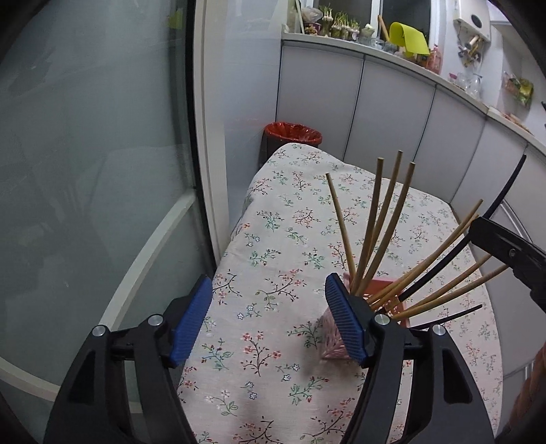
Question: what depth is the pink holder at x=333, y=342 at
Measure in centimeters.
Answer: approximately 20.2 centimeters

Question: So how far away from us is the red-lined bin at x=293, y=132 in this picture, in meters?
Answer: approximately 0.929 meters

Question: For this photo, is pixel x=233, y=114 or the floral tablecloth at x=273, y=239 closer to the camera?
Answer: the floral tablecloth at x=273, y=239

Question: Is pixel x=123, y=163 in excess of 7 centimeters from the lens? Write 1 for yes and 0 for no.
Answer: 1

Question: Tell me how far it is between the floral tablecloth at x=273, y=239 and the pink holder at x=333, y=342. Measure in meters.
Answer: approximately 0.205 meters

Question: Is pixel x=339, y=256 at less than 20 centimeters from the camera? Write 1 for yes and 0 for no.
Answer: 0

